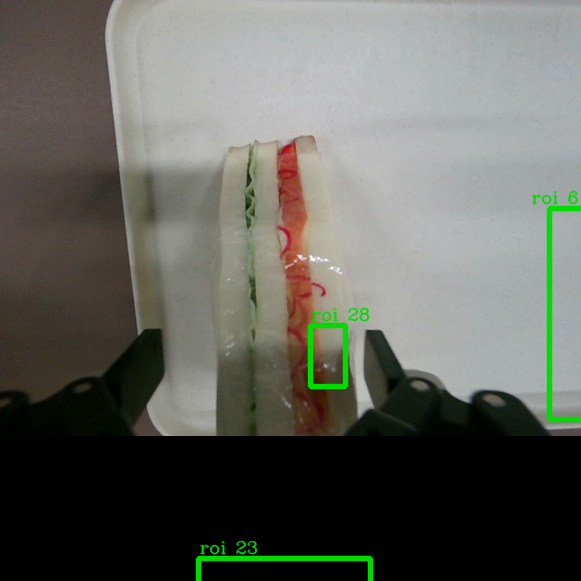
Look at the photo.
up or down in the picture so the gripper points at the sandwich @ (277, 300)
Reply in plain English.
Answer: Per the wrist feed, pointing the jaws at the sandwich @ (277, 300) needs a move up.
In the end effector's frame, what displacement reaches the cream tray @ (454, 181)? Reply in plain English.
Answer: The TCP reaches the cream tray @ (454, 181) after a tool-frame translation of 10.5 centimetres to the right, 6.8 centimetres up and 5.0 centimetres forward.
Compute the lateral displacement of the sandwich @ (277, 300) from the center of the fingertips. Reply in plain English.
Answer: Laterally, the sandwich @ (277, 300) lies away from the gripper tips by 0.6 centimetres to the right.
